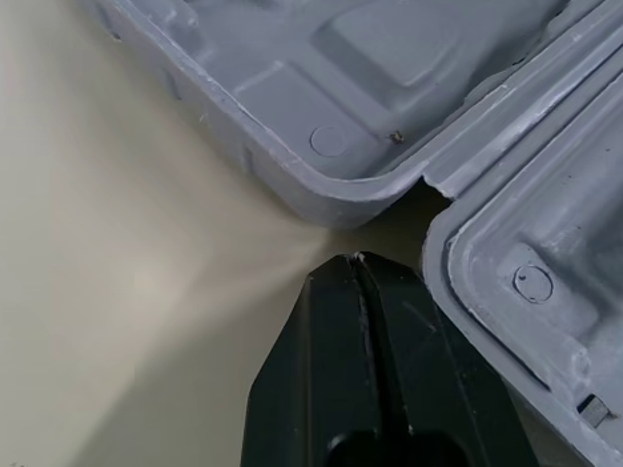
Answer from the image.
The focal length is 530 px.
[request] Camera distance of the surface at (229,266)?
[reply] 102 millimeters
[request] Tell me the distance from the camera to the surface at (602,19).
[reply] 108 millimeters
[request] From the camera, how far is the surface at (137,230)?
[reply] 104 millimeters
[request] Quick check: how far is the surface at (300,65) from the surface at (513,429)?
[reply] 84 millimeters
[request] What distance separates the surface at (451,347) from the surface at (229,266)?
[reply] 50 millimeters
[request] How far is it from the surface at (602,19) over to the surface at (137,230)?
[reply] 105 millimeters
